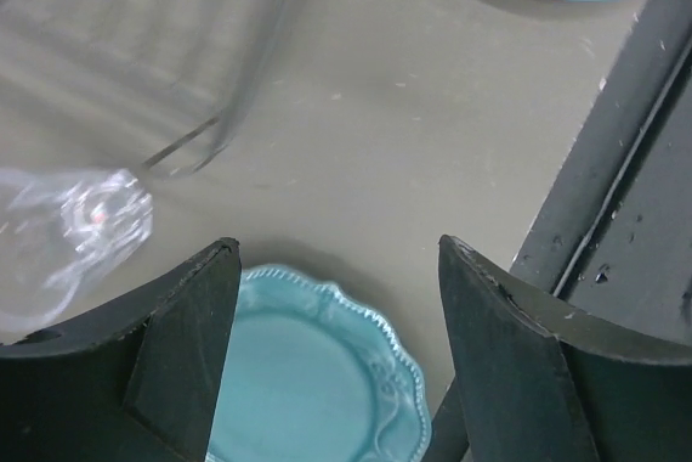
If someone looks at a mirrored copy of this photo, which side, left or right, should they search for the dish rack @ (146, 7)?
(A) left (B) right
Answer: B
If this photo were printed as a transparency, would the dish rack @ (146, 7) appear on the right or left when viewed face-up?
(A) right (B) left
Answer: B
